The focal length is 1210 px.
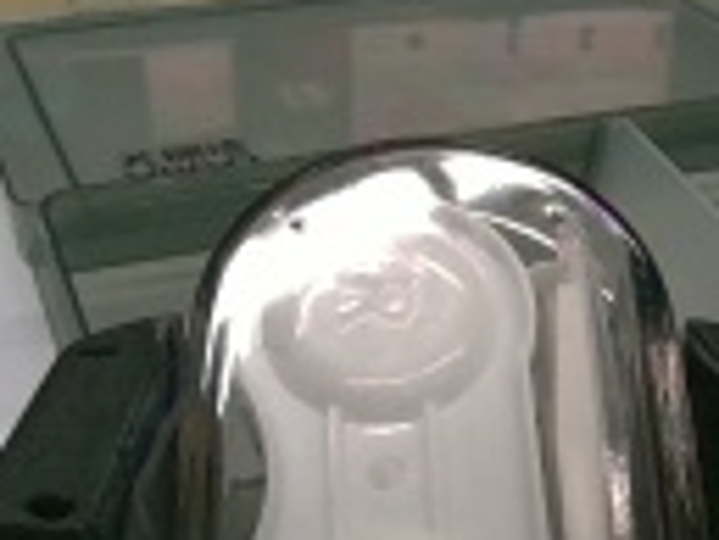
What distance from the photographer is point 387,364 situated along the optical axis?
0.294 ft

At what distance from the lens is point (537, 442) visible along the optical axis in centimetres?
8.9

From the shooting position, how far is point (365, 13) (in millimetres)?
320

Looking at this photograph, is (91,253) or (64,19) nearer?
(91,253)

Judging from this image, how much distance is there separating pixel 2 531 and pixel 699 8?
0.287 meters

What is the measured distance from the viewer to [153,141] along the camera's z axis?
0.260 metres

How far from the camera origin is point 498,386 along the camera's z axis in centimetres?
8.9

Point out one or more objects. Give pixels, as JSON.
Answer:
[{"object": "clear oval case", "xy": [437, 514]}]

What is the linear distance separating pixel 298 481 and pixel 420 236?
2.2 centimetres

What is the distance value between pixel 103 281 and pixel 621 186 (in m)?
0.088

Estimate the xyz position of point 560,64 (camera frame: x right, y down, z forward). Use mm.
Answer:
(49, -49, 303)

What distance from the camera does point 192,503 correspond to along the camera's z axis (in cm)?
8.9

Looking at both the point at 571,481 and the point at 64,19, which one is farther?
the point at 64,19

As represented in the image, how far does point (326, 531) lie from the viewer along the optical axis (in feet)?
0.275

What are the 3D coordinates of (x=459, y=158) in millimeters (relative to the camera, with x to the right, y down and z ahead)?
(8, -9, 99)

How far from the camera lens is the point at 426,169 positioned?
98mm

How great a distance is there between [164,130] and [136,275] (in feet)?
0.229
